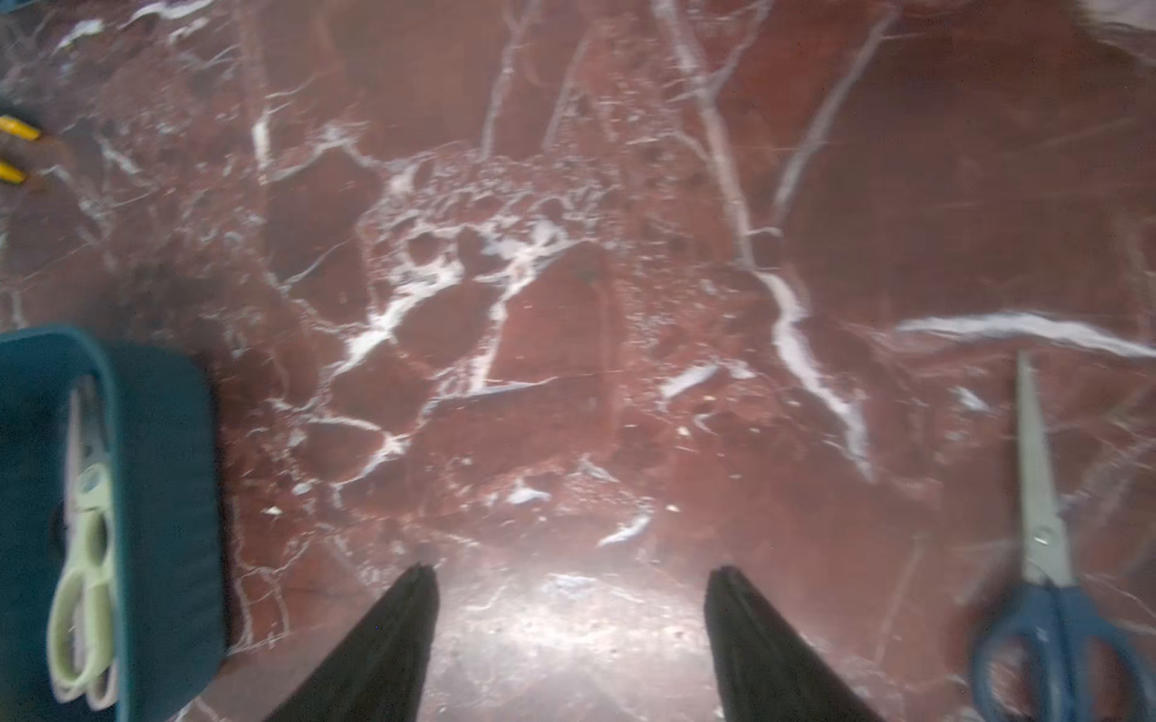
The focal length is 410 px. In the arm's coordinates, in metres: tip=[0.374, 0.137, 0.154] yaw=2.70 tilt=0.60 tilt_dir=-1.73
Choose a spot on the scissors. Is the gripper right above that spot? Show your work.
Scissors: at (1041, 607)
Spot straight below the gripper: (617, 480)
Error right in the picture ≈ 0.190 m
Error up in the picture ≈ -0.044 m
Picture right, in the arm's axes = (cos(yaw), sin(yaw)) = (cos(2.70), sin(2.70)) = (-0.904, 0.427)
Picture up, in the arm's axes = (-sin(yaw), cos(yaw)) = (-0.427, -0.904)
Move = error right × picture right + error up × picture up = 0.190 × (-0.904, 0.427) + (-0.044) × (-0.427, -0.904) = (-0.153, 0.121) m
Target = tip + move = (0.374, 0.137) + (-0.153, 0.121) = (0.221, 0.258) m
Distance to move = √((-0.153)² + 0.121²) = 0.195 m
Lined up (within 0.02 m)? 0.195 ≥ 0.02, so no
